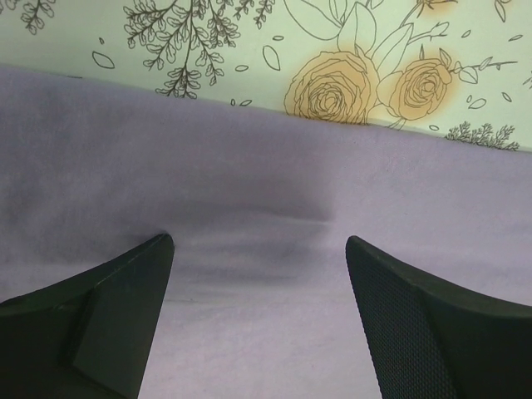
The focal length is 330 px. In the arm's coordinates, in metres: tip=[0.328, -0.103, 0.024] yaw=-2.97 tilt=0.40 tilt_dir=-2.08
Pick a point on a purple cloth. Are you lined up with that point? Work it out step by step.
Purple cloth: pixel (261, 194)
Going straight down, the gripper lands at: (251, 228)
Error right in the image ≈ 0.005 m
Error up in the image ≈ 0.018 m
Image right, in the arm's axes = (cos(yaw), sin(yaw)) = (cos(-2.97), sin(-2.97)) = (-0.985, -0.171)
Image up, in the arm's axes = (-sin(yaw), cos(yaw)) = (0.171, -0.985)
Move = error right · image right + error up · image up = 0.005 · (-0.985, -0.171) + 0.018 · (0.171, -0.985) = (-0.002, -0.019) m
Target = tip + move = (0.328, -0.103) + (-0.002, -0.019) = (0.326, -0.122) m
Distance to move = √((-0.002)² + (-0.019)²) = 0.019 m
Lined up (within 0.02 m)? 0.019 < 0.02, so yes
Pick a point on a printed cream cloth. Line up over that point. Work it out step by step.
Printed cream cloth: pixel (431, 66)
Going straight down, the gripper lands at: (251, 228)
Error right in the image ≈ 0.075 m
Error up in the image ≈ 0.071 m
Image right, in the arm's axes = (cos(yaw), sin(yaw)) = (cos(-2.97), sin(-2.97)) = (-0.985, -0.171)
Image up, in the arm's axes = (-sin(yaw), cos(yaw)) = (0.171, -0.985)
Move = error right · image right + error up · image up = 0.075 · (-0.985, -0.171) + 0.071 · (0.171, -0.985) = (-0.062, -0.083) m
Target = tip + move = (0.328, -0.103) + (-0.062, -0.083) = (0.266, -0.186) m
Distance to move = √((-0.062)² + (-0.083)²) = 0.104 m
Lined up already (within 0.02 m)? 0.104 ≥ 0.02, so no
